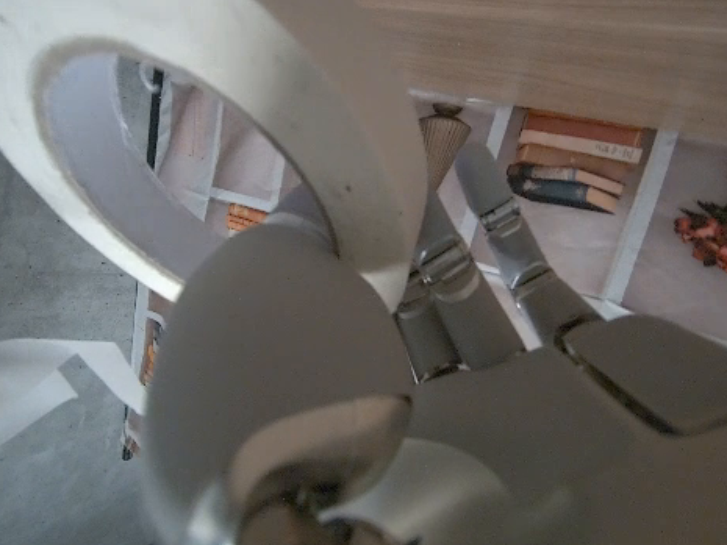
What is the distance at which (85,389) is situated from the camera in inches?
37.56

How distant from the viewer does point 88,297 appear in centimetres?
89.1

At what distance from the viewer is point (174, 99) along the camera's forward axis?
75.0 cm

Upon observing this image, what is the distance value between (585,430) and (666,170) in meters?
0.441

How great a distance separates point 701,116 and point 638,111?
4.9cm

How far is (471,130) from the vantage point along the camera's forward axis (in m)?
0.455

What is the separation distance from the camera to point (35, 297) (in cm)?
79.8

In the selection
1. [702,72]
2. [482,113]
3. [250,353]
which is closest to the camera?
[250,353]

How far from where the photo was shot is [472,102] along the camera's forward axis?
455 millimetres

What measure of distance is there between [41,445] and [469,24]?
1252 mm

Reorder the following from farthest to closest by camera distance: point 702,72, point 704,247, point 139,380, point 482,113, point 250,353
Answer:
point 139,380, point 482,113, point 704,247, point 702,72, point 250,353

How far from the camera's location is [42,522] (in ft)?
3.150

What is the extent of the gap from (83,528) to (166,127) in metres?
1.146

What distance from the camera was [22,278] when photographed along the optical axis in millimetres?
767

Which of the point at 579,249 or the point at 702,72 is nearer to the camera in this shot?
the point at 702,72

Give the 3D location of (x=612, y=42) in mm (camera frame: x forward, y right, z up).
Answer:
(269, 192, 163)

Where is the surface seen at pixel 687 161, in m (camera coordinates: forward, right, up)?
(0.359, 0.338, 0.106)

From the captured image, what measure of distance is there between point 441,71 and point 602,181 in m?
0.215

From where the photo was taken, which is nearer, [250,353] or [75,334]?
[250,353]

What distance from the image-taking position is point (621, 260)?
374mm

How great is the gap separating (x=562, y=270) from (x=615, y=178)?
10.6 cm

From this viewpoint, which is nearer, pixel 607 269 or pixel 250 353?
pixel 250 353

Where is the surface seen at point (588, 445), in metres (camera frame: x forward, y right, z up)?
(0.050, 0.034, -0.024)
